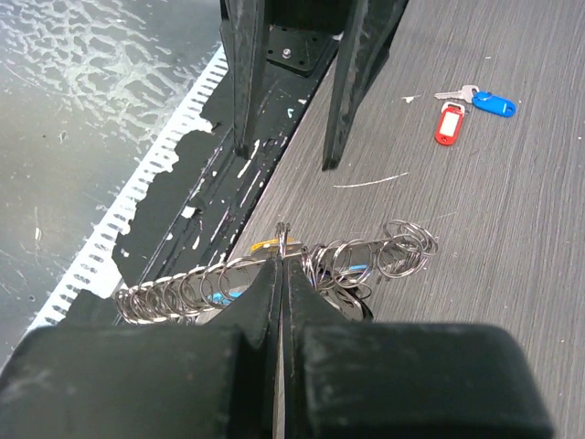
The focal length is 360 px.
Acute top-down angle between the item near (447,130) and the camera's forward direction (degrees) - 21 degrees
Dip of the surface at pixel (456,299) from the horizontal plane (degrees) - 0 degrees
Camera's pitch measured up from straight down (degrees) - 21 degrees
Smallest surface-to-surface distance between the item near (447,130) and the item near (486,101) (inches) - 0.5 inches
